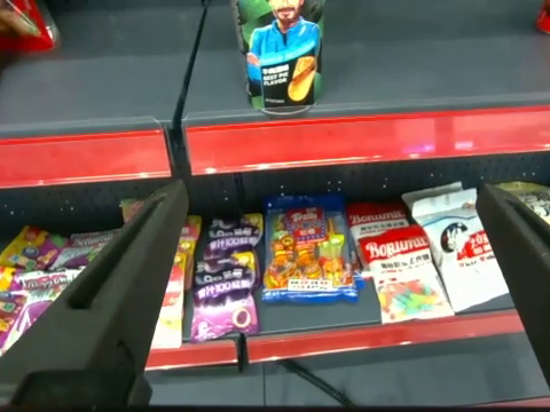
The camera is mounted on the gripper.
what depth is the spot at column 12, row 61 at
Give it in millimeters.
438 millimeters.

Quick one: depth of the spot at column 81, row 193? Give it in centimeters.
77.9 centimeters from the camera.

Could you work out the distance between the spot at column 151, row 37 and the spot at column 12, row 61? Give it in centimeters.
The distance is about 14.7 centimeters.

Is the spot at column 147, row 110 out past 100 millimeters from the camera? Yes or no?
Yes.

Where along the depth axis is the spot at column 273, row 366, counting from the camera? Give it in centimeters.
Approximately 96.0 centimeters.

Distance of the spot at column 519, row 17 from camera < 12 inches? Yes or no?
No.

